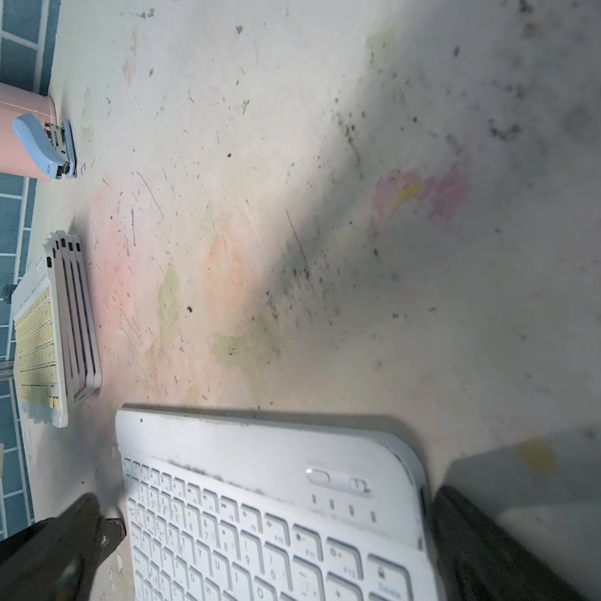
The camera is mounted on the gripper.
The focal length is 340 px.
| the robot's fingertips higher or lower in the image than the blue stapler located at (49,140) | lower |
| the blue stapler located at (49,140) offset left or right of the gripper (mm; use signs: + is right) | -211 |
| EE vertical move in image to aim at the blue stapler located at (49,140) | up |
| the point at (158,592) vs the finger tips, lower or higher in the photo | lower |
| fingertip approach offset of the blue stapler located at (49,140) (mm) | 305 |
